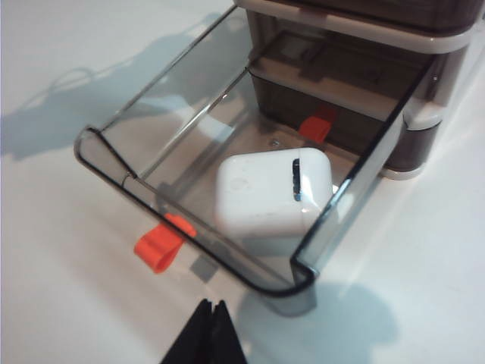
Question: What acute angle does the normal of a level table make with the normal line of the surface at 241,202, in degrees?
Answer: 2

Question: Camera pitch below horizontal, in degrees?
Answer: 54

